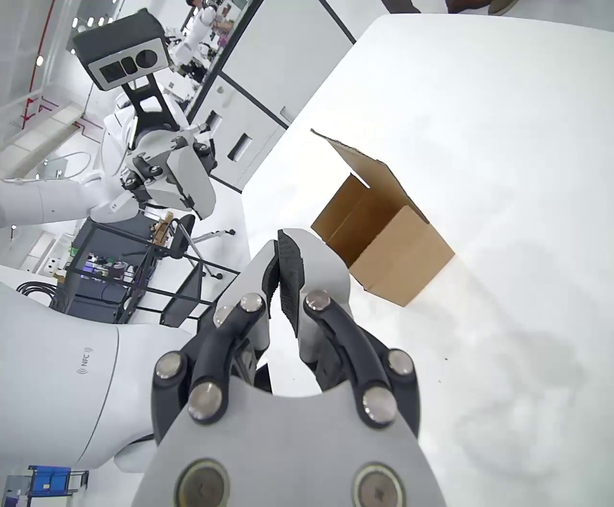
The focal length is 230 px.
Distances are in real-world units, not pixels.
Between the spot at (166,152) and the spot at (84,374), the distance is 323 millimeters.
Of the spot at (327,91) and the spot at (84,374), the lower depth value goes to the spot at (84,374).
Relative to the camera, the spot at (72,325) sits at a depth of 337 millimeters.
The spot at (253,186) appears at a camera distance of 694 millimeters.
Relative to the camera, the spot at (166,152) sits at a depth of 217 millimeters.
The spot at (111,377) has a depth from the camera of 319 millimeters.
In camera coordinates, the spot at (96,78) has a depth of 171 millimeters.
